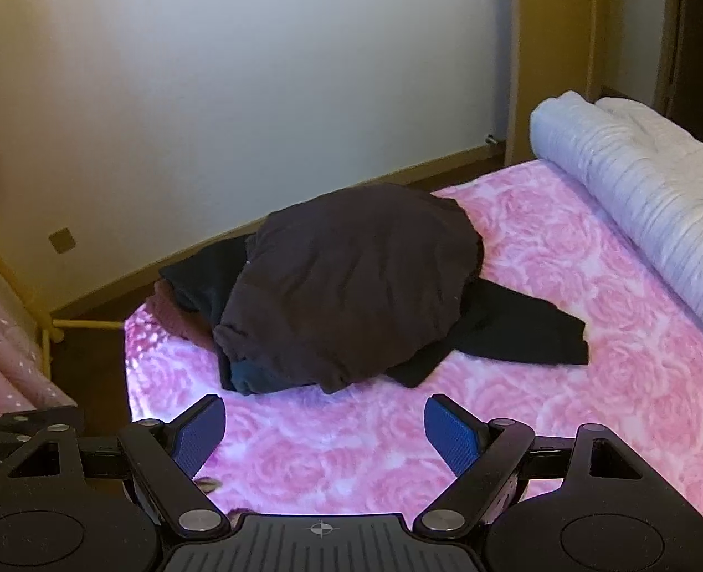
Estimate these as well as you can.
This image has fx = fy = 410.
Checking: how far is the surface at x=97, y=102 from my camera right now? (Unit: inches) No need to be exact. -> 39 in.
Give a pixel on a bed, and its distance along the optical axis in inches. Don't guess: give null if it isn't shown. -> x=627, y=378, 19 in
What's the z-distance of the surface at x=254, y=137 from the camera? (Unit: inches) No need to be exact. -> 52 in.
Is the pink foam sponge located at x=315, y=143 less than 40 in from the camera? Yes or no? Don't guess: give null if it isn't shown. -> null
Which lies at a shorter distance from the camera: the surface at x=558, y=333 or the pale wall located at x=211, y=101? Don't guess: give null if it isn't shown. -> The surface at x=558, y=333.
